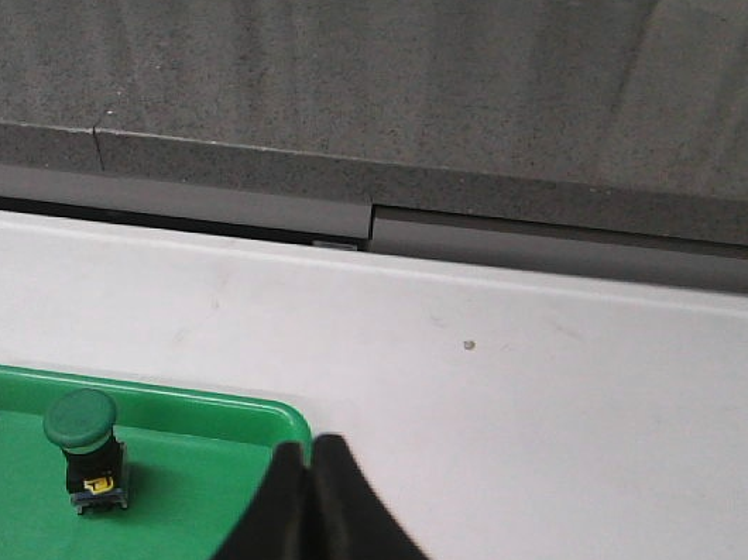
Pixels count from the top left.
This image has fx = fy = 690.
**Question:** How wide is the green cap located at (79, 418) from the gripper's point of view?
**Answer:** I'd estimate 3.7 cm.

